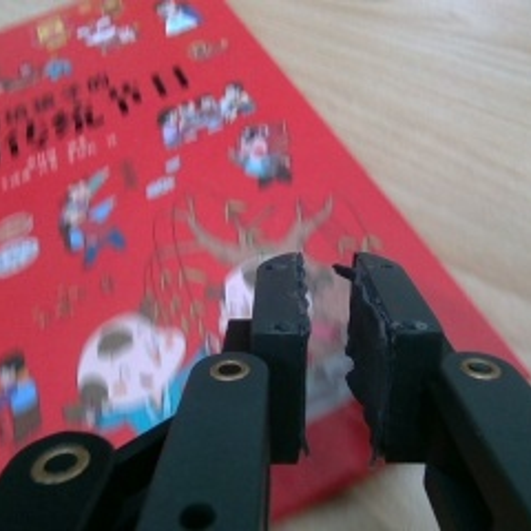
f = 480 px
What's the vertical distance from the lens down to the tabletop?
12.1 cm.

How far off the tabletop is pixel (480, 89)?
0.0 cm.

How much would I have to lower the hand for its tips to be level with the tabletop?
2.4 cm.

